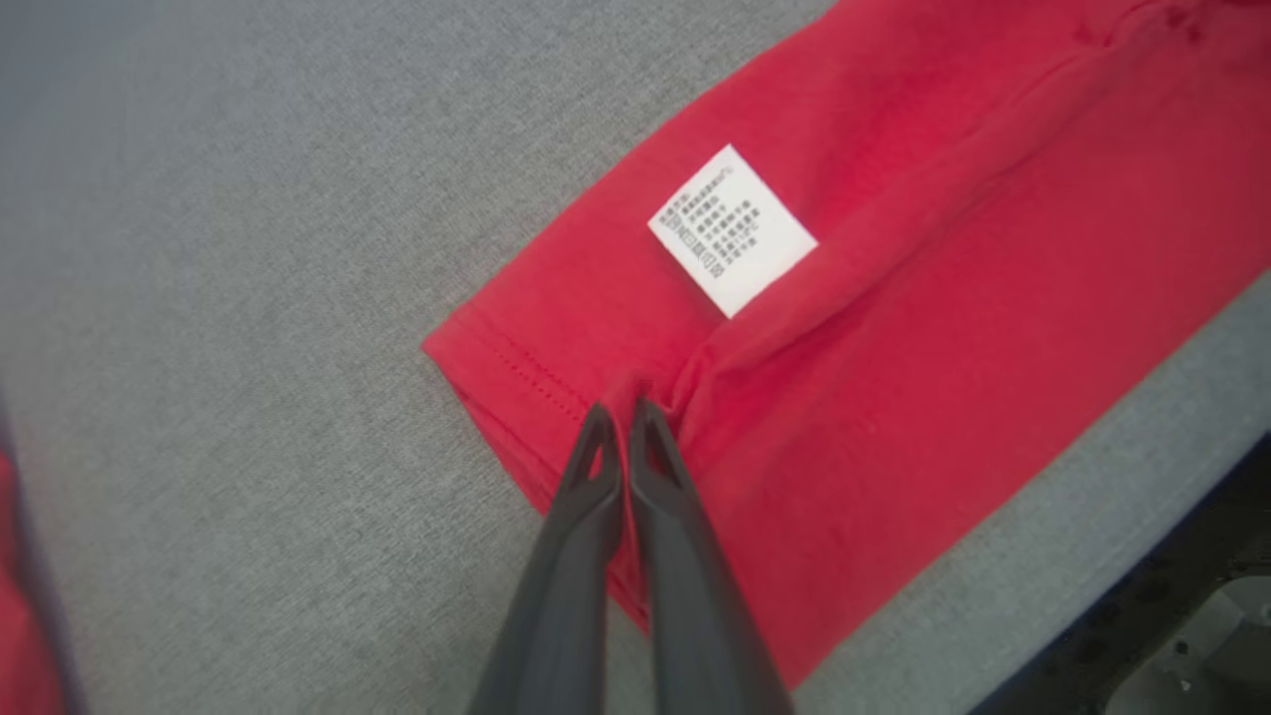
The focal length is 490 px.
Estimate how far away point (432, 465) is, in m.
0.137
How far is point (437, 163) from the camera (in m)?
0.156
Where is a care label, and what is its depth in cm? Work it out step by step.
Location: (732, 231)
Endpoints: (685, 182), (773, 282)
Apparent size = sqrt((773 - 685)^2 + (282 - 182)^2) = 133 px
True size: about 3.2 cm
Depth = focal length * true size / apparent size = 490 * 3.2 / 133 = 11.8 cm
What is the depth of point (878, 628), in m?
0.116
